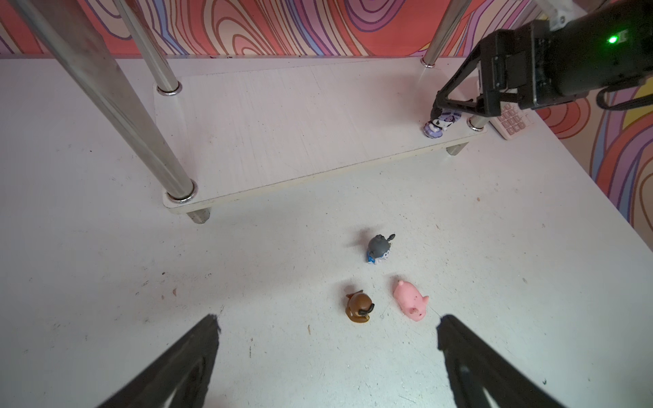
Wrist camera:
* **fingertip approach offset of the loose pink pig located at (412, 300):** 5.6 inches
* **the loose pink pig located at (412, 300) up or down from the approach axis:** down
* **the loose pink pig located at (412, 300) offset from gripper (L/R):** right: 4.2 inches
